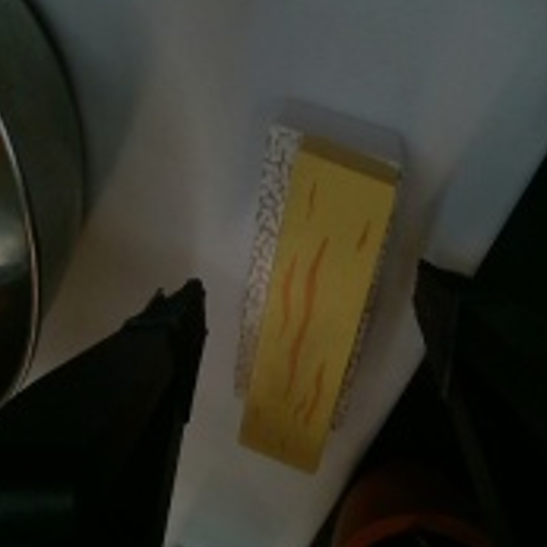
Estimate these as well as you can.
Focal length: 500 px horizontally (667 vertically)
sensor-to-spot at pixel (x=83, y=39) distance (centimeters) = 15.7
viewer distance to the spot at pixel (x=384, y=71) (centimeters) = 14.2
camera-to-spot at pixel (x=213, y=314) distance (centimeters) = 18.1
